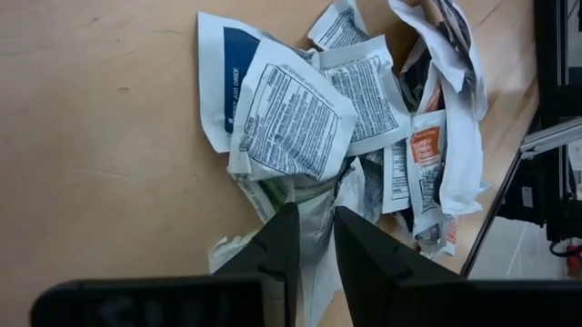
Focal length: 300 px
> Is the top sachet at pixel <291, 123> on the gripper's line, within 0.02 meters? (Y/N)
N
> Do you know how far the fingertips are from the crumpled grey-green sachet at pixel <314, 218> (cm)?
0.3 centimeters
